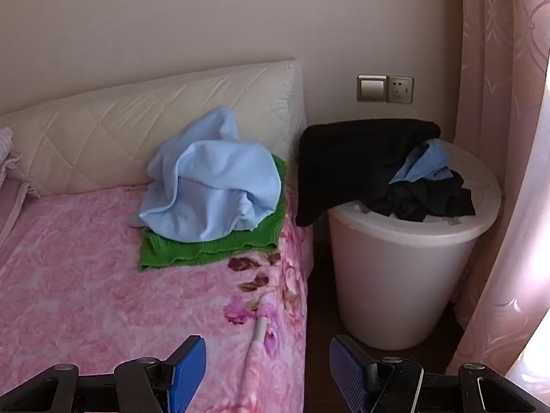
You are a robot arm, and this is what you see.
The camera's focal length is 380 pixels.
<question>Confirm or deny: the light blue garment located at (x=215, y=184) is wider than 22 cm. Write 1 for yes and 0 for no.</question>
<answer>1</answer>
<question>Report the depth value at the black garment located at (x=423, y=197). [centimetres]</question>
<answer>79.4 cm</answer>
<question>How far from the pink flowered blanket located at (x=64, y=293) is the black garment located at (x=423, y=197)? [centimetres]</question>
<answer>87.3 cm</answer>
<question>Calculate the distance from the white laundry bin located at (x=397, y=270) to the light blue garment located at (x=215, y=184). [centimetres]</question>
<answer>49.2 cm</answer>
